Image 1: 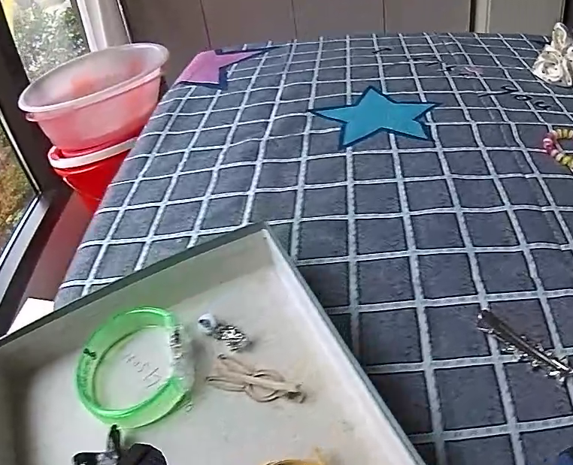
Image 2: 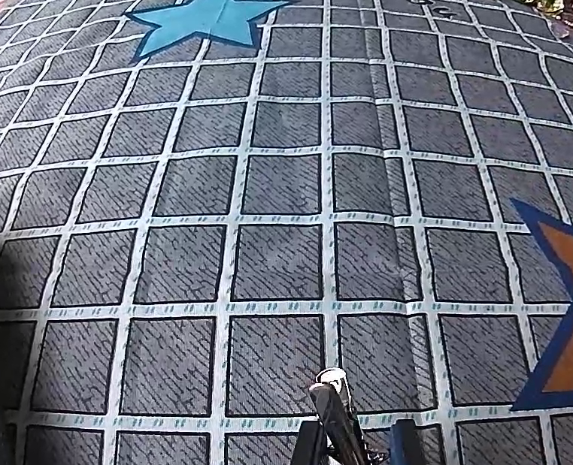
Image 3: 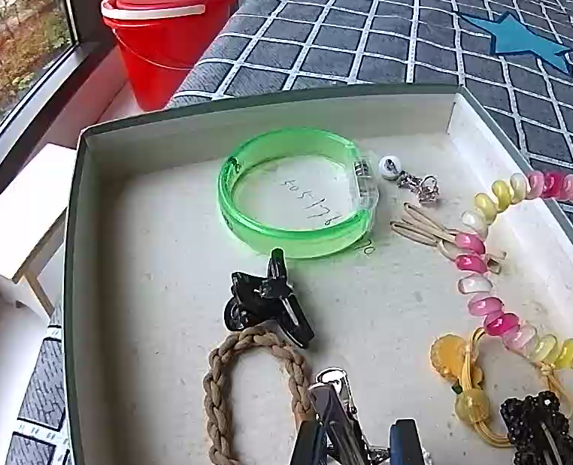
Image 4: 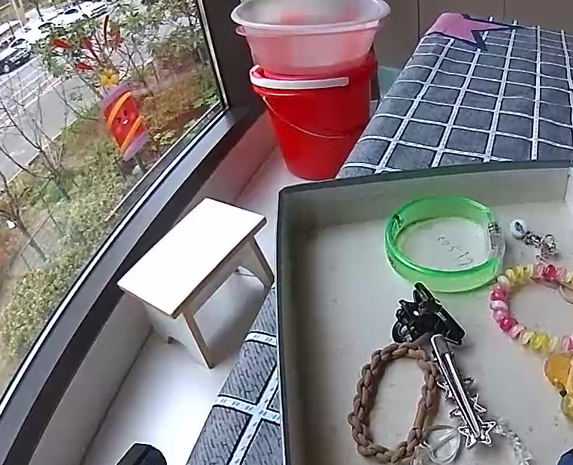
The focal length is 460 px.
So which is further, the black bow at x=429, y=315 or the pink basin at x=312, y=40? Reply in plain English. The pink basin lies farther out.
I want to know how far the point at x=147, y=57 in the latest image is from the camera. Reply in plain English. Depth: 103.3 cm.
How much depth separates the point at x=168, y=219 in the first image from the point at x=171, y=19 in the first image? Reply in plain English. 104.4 cm farther.
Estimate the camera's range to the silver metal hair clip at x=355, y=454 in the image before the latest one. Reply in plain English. Its depth is about 11.8 cm.
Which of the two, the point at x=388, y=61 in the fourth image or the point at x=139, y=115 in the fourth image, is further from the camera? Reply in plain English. the point at x=388, y=61 in the fourth image
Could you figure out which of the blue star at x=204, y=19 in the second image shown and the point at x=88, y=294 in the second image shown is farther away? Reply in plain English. The blue star at x=204, y=19 in the second image shown is deeper.
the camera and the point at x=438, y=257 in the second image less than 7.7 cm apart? Nope.
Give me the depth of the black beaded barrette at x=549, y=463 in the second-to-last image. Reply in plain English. I'd estimate 13.3 cm.
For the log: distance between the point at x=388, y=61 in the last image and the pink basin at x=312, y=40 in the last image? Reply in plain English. Roughly 68.4 cm in a straight line.
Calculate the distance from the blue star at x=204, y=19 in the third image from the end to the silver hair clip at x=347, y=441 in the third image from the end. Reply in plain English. 30.6 cm
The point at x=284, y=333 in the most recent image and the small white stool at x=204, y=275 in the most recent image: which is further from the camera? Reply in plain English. I'd go with the small white stool at x=204, y=275 in the most recent image.
